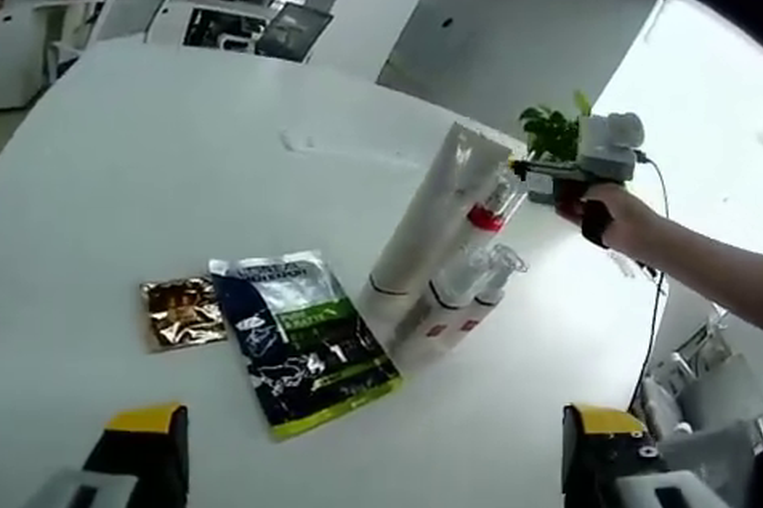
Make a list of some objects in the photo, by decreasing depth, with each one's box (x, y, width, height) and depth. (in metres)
1. office chair: [218, 3, 115, 59]; 1.746 m
2. green potted plant: [519, 90, 72, 72]; 0.914 m
3. clear bottle: [446, 167, 81, 89]; 0.269 m
4. clear bottle: [390, 250, 102, 120]; 0.262 m
5. blue green packet: [210, 252, 191, 187]; 0.248 m
6. clear bottle: [442, 245, 85, 103]; 0.248 m
7. white tube: [370, 123, 141, 172]; 0.228 m
8. shiny brown packet: [141, 277, 87, 74]; 0.224 m

